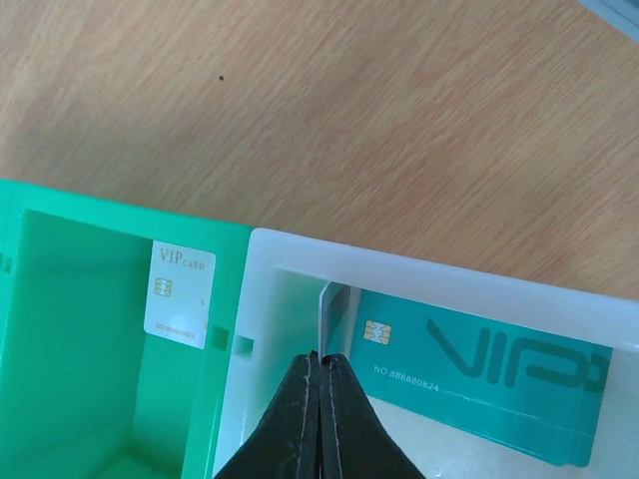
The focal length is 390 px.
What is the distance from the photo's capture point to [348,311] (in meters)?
0.166

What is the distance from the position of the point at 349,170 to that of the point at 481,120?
0.200 feet

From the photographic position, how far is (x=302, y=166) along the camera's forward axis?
0.198 metres

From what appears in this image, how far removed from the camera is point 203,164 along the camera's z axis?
0.737 feet

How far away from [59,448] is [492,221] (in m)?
0.230

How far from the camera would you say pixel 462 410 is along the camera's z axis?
0.152 meters

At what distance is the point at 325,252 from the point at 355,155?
0.312 ft

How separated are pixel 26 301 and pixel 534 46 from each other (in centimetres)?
23.7

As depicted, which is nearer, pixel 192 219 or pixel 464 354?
pixel 192 219

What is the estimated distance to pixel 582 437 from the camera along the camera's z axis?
135 millimetres

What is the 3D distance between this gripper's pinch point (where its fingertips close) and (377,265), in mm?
30

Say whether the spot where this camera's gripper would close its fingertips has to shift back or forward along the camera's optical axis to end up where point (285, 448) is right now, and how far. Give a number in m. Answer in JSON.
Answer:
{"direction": "back", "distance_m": 0.039}

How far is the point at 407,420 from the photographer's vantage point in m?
0.163

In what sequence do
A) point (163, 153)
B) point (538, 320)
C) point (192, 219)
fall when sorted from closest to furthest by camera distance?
point (538, 320) < point (192, 219) < point (163, 153)

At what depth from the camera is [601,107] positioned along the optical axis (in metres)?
0.147

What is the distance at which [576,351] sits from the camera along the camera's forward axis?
0.135 meters

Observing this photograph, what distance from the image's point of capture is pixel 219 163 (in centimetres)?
22.0

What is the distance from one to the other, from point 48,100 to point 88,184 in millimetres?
82

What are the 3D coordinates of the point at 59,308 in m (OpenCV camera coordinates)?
(-0.119, 0.033, 0.179)

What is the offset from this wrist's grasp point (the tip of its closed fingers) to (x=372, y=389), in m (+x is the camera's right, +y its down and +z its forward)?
(0.023, 0.031, 0.071)

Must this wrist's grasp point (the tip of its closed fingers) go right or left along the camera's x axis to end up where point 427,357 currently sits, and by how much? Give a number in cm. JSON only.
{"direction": "right", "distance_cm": 4.4}

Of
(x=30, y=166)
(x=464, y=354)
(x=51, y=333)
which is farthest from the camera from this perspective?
(x=30, y=166)

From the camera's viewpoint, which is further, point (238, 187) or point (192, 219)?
point (238, 187)

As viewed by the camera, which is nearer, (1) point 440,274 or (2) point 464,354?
(1) point 440,274

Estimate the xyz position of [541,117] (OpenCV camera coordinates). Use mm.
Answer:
(90, -48, 155)

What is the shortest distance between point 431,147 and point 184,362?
17.1 cm

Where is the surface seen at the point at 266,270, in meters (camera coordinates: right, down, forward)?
(-0.014, 0.010, 0.113)
